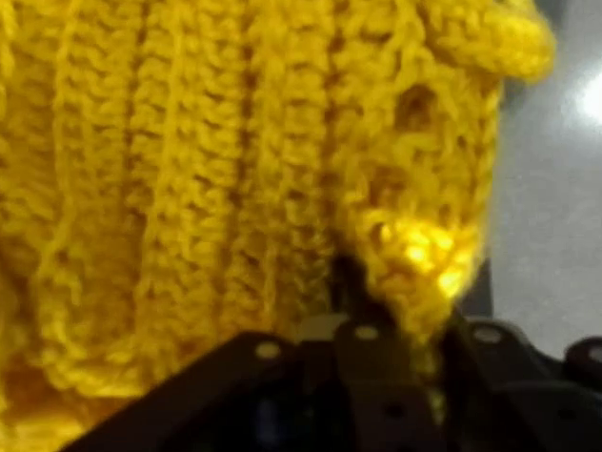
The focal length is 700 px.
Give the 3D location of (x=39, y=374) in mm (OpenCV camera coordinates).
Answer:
(-63, 36, 164)

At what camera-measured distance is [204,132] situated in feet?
0.512

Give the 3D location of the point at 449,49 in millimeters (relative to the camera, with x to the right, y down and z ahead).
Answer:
(31, -38, 151)

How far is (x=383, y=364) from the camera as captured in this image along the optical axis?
0.384 feet

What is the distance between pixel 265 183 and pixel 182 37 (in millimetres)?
37

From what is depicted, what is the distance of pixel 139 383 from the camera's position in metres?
0.163

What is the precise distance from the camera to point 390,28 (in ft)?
0.481

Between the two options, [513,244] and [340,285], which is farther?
[513,244]

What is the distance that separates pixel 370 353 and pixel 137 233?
6.9 centimetres

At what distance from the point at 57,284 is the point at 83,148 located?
32mm

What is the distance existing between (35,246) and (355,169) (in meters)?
0.075

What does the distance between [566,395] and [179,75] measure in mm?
102

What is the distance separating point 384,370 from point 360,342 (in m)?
0.012

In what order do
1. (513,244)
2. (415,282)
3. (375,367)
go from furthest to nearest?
(513,244)
(415,282)
(375,367)

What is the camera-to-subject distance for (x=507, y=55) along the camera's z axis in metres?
0.153

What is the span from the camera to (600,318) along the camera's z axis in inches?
8.25

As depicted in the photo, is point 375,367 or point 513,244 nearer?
point 375,367

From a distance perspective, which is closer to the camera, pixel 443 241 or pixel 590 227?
pixel 443 241

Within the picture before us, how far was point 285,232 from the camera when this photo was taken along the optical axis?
0.155 meters

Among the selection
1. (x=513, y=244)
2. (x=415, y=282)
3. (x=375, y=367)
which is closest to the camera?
(x=375, y=367)

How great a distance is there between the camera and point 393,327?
0.135m

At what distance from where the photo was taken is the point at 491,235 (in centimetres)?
20.4

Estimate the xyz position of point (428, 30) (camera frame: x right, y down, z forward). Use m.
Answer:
(0.027, -0.041, 0.151)
